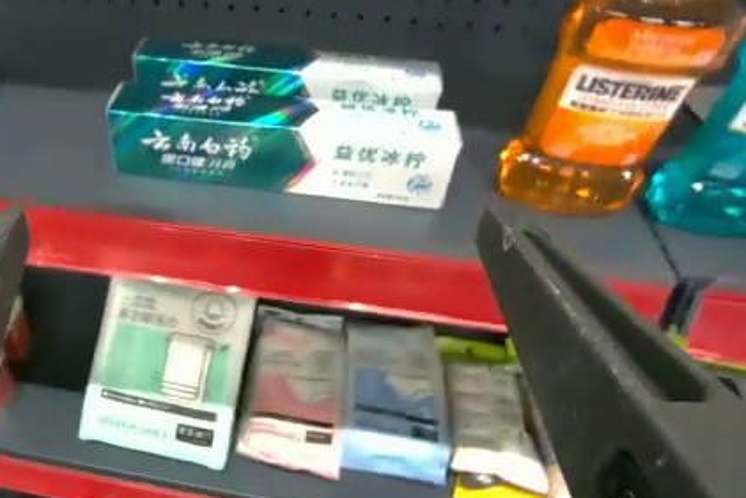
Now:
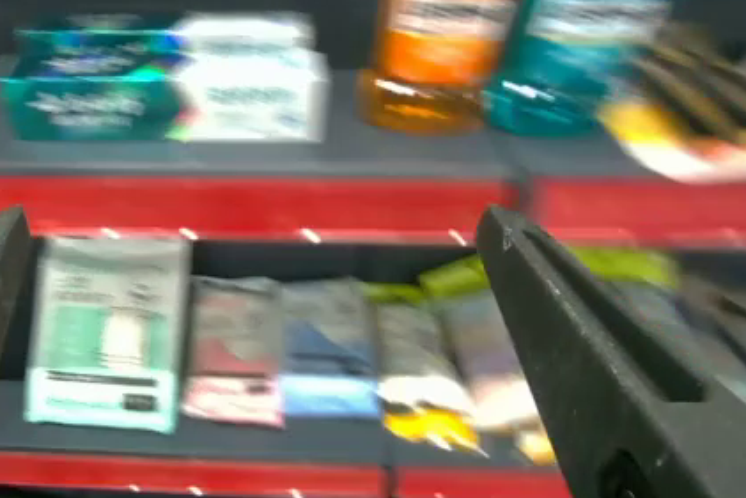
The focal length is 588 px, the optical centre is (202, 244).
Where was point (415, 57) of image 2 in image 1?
[574, 134]
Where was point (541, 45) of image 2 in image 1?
[738, 139]
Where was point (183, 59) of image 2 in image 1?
[303, 105]
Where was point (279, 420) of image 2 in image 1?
[336, 473]
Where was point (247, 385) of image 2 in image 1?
[305, 431]
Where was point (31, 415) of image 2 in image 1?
[82, 433]
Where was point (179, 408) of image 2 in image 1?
[233, 446]
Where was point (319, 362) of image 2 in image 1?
[386, 418]
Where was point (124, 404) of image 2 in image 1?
[176, 434]
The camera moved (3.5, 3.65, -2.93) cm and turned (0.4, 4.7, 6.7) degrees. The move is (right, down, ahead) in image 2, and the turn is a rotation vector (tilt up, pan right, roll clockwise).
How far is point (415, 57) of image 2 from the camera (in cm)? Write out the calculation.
Same point in image 1: (574, 134)
Lens distortion: small
With the camera's turn undone = (574, 134) rotated by (-0.4, -4.7, -6.7) degrees = (495, 105)
Parallax in x = 495 − 415 = 80 px
Pixels from centre = 495 − 202 = 293 px
Depth = (focal length × move right − pixels from centre × move ahead) / parallax = (588 × 3.5 − 293 × (-2.93)) / 80 = (2058 − (-858.49)) / 80 = 2916.49 / 80 = 36.5 cm
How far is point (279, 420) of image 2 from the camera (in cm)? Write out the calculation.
Same point in image 1: (336, 473)
Lens distortion: small
With the camera's turn undone = (336, 473) rotated by (-0.4, -4.7, -6.7) degrees = (312, 460)
Parallax in y = 460 − 420 = 40 px
Pixels from centre = 460 − 244 = 216 px
Depth = (focal length × move down − pixels from centre × move ahead) / parallax = (588 × 3.65 − 216 × (-2.93)) / 40 = (2146.2 − (-632.88)) / 40 = 2779.08 / 40 = 69.5 cm
